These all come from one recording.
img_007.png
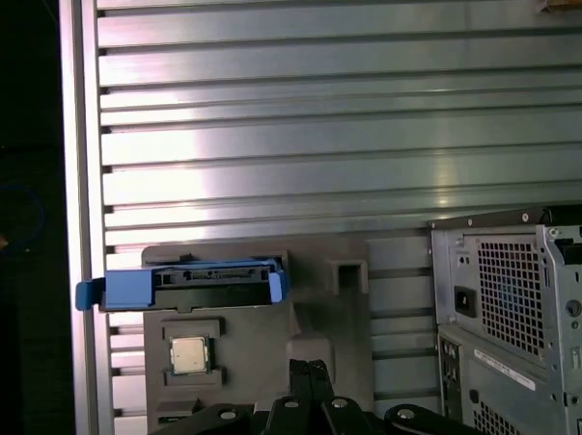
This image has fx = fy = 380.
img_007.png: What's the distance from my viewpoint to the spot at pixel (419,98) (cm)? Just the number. 39
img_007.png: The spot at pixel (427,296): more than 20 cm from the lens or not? Yes
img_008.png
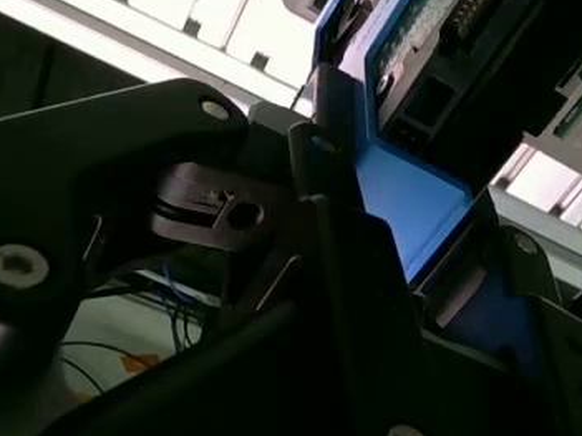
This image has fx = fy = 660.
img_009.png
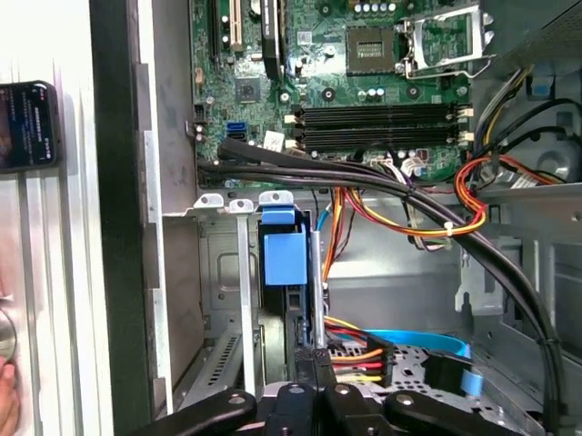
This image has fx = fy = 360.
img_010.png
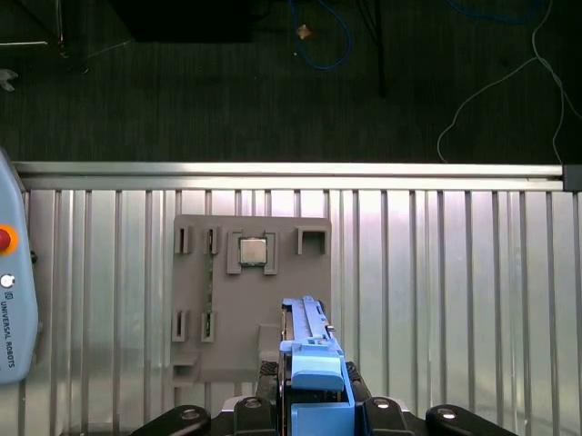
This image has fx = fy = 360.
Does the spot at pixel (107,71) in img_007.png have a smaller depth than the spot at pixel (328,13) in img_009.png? No
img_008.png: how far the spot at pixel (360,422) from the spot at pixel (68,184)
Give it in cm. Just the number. 5
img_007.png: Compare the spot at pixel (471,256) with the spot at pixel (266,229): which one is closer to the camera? spot at pixel (471,256)
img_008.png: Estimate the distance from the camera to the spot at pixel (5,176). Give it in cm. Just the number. 8
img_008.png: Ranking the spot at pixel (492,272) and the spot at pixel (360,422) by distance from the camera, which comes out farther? spot at pixel (492,272)
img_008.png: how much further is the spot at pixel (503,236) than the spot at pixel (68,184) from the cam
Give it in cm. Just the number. 4
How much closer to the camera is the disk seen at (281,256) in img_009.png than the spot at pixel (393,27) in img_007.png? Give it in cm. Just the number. 21
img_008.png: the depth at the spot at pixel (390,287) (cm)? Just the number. 9
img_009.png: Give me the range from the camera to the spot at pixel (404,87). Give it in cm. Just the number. 32
